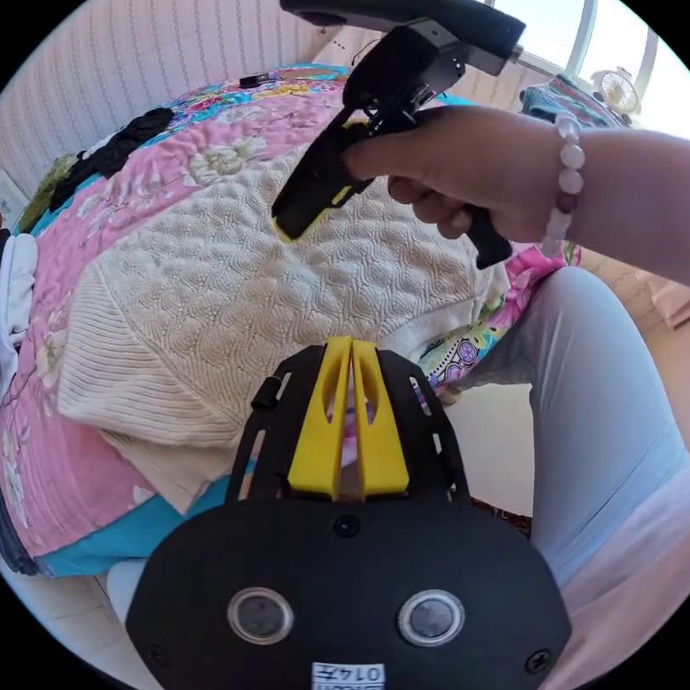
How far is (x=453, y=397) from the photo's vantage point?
775mm

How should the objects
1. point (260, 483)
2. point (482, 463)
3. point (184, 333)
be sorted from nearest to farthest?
point (260, 483), point (184, 333), point (482, 463)

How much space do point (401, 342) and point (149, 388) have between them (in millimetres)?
240

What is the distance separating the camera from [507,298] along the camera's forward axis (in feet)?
0.914

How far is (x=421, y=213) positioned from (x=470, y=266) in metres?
0.157

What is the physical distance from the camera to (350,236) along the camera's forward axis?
0.238 m

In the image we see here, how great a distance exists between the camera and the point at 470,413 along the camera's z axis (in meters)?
0.805

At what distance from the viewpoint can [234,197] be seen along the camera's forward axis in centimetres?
26.3

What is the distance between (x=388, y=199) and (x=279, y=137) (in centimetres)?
32.7

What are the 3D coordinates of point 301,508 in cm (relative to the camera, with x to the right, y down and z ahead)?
(-1.1, 4.0, 5.1)

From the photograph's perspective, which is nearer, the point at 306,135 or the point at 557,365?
the point at 557,365

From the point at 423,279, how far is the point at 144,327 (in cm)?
29.2

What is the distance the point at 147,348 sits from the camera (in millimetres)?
189

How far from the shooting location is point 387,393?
89 millimetres

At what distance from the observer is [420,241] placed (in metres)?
0.239

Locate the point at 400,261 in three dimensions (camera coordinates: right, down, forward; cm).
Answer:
(5.6, -8.5, 23.2)

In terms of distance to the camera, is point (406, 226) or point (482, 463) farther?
point (482, 463)

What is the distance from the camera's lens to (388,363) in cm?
10.3

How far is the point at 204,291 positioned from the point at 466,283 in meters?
0.277

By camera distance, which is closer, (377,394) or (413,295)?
(377,394)

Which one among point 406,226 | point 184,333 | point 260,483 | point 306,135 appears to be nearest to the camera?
point 260,483

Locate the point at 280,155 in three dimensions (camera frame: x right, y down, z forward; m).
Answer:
(-0.108, -0.301, 0.308)

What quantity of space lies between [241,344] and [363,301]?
11.5cm
